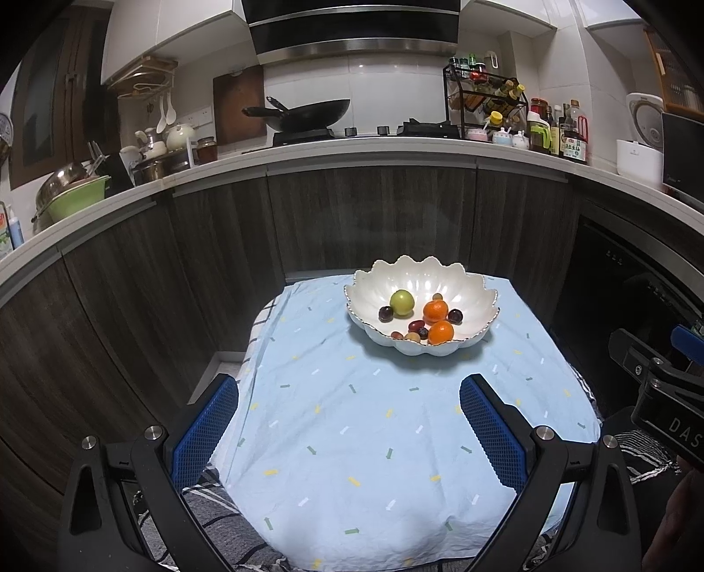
Query: Depth of the wok at column 304, row 112 from the viewer, in meters? Number only.
Result: 0.740
Query: For the log: distance between the white counter at column 308, row 152 and the white scalloped bowl at column 467, row 286, in meters? Number only.
Result: 0.510
Query: Determine the additional camera distance of the white counter at column 308, row 152 over the white scalloped bowl at column 467, row 286. [meters] Number only.
Result: 0.097
Query: the light blue cloth at column 374, row 440 or the green fruit at column 401, row 302 nearer to camera
Result: light blue cloth
Query: How long would a straight line from the point at column 353, row 211 to the green fruit at column 401, row 302 be, in meters? Number only.
Result: 0.357
Query: For the log: distance between the light blue cloth at column 374, row 440 and the wok at column 304, row 112, in meters? Number only.
Result: 0.928
